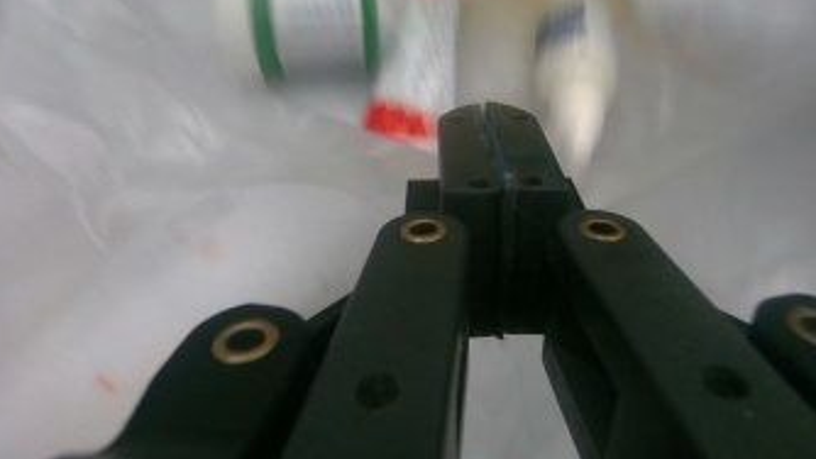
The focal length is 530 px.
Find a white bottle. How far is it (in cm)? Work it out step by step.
Position in the image: (575, 69)
Opposite edges: (536, 79), (614, 79)
Apparent size = 614 - 536 = 78 px
Physical size ≈ 3.4 cm
Distance = focal length · physical size / apparent size = 530 · 3.4 / 78 = 23.1 cm
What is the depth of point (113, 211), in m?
0.16
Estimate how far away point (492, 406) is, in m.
0.14
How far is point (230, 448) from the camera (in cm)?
4.8
